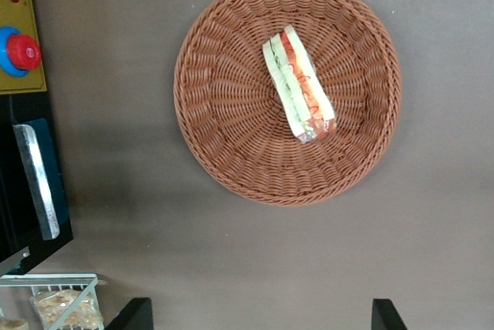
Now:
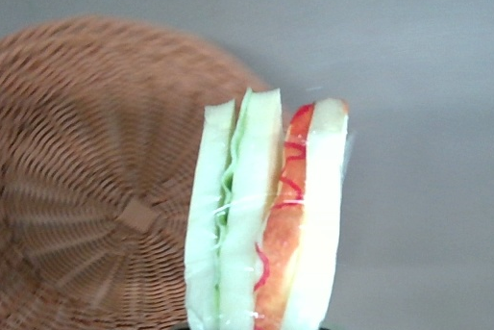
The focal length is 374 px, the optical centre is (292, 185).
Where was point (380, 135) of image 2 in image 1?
[436, 40]
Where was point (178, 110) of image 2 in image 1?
[312, 28]
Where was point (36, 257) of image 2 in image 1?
[225, 126]
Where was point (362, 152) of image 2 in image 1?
[425, 53]
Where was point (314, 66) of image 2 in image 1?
out of view
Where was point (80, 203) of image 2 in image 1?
[253, 90]
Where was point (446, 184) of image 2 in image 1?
[483, 74]
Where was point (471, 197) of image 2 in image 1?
out of view
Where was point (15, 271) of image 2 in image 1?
[216, 133]
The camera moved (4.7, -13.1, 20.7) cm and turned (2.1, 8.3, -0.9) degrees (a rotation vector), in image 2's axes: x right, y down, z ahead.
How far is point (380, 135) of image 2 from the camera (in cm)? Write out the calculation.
Same point in image 1: (436, 40)
Lens distortion: small
Without the rotation = (436, 40) rotated by (-2.1, -8.3, 0.9) degrees = (377, 63)
Shift in y = 63 - 135 = -72 px
Pixels from centre = 63 - 185 = -122 px
Depth = (focal length * move down - pixels from centre * move ahead) / shift = (374 * (-13.1) - (-122) * 20.7) / (-72) = (-4899.4 - (-2525.4)) / (-72) = -2374 / (-72) = 33.0 cm
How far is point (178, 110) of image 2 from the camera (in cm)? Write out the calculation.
Same point in image 1: (312, 28)
Lens distortion: small
Without the rotation = (312, 28) rotated by (-2.1, -8.3, 0.9) degrees = (260, 43)
Shift in x = 260 - 178 = 82 px
Pixels from centre = 260 - 292 = -32 px
Depth = (focal length * move right - pixels from centre * move ahead) / shift = (374 * 4.7 - (-32) * 20.7) / 82 = (1757.8 - (-662.4)) / 82 = 2420.2 / 82 = 29.5 cm
